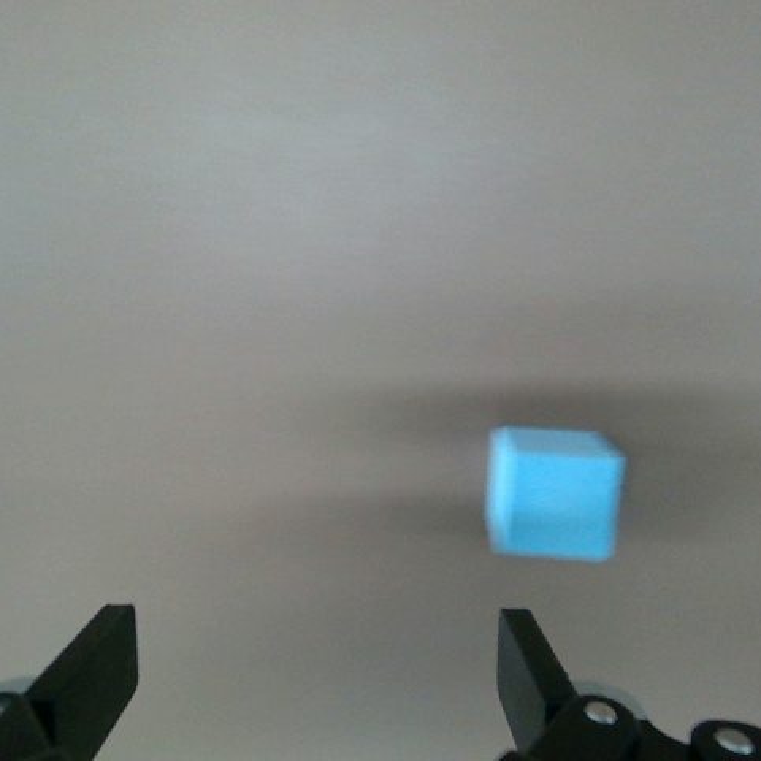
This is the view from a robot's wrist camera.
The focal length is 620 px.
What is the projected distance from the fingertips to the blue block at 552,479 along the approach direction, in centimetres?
15.1
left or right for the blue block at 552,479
right
